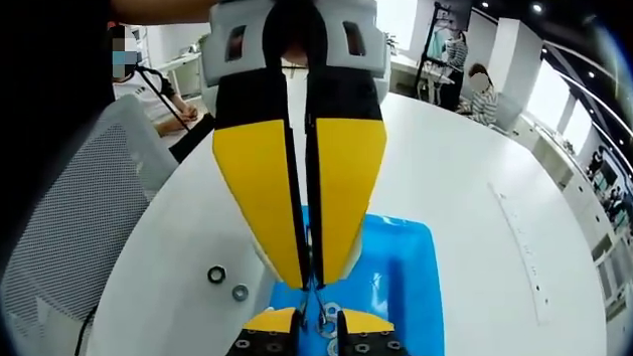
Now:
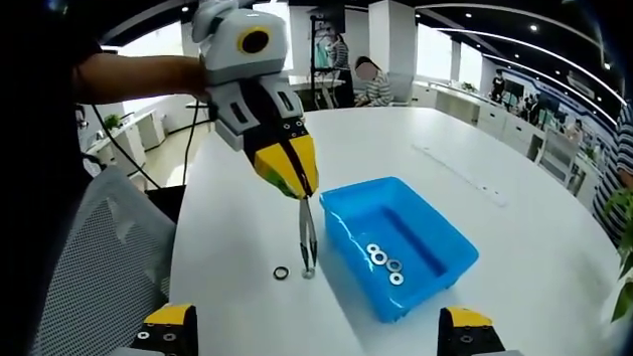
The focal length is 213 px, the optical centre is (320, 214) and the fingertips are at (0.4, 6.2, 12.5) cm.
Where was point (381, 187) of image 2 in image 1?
[408, 234]
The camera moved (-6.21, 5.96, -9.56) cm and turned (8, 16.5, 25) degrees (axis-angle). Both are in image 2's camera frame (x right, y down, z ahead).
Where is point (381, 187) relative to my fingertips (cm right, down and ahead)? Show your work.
Match in image 1: (408, 234)
Lens distortion: small
Without the rotation = (408, 234) rotated by (-8, -16.5, -25) degrees = (351, 237)
Disparity in y = 237 - 187 = 50 px
Pixels from centre = 237 - 214 = 23 px
Depth = (focal length · move down - pixels from centre · move ahead) / disparity = (213 · 5.96 - 23 · (-9.56)) / 50 = (1269.48 - (-219.88)) / 50 = 1489.36 / 50 = 29.8 cm
Right of the camera ≈ 8.9 cm
Down from the camera ≈ -4.0 cm
Offset = (right, down, depth) - fingertips = (8.9, -4.0, 29.8) - (0.4, 6.2, 12.5) = (8.5, -10.2, 17.3) cm
Between the fingers? no
